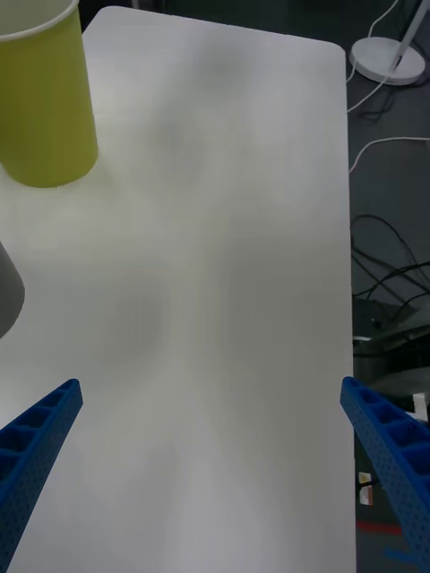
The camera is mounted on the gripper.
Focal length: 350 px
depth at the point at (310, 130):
27.0 inches.
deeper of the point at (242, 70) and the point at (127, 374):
The point at (242, 70).
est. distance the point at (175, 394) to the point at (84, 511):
5.8 inches.
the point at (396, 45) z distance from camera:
87.9 inches.
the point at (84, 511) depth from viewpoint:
14.1 inches.
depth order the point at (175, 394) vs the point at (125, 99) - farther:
The point at (125, 99).
